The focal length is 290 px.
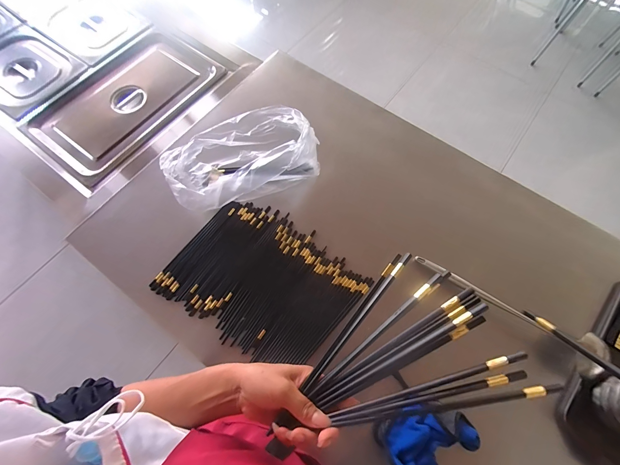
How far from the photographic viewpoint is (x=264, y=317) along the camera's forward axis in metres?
0.62

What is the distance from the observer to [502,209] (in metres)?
0.77

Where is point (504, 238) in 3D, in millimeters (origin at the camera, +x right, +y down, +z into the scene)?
(510, 16, 766)

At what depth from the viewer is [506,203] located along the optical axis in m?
0.77

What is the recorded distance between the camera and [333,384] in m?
0.34

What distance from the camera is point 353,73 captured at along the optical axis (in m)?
2.03

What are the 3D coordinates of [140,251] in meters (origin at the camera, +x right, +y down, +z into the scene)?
(-0.488, 0.054, 0.843)

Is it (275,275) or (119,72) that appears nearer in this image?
(275,275)

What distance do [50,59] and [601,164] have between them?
2.84m

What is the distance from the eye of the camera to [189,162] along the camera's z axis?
71.1cm

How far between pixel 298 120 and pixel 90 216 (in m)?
0.55

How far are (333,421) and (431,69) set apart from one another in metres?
2.35

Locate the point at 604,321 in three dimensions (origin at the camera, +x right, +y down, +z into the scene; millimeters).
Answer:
(624, 189, 619)

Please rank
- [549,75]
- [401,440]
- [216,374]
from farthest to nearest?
[549,75]
[401,440]
[216,374]

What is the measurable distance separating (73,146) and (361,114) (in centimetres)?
90.2

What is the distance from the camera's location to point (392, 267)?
0.39 metres

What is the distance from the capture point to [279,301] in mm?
634

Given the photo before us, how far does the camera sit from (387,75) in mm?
2015

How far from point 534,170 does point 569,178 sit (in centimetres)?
20.3

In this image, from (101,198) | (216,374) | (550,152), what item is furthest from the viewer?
(550,152)

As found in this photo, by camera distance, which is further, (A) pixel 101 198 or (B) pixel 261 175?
(A) pixel 101 198

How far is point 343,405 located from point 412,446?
0.29 metres

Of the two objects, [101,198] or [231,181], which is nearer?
[231,181]
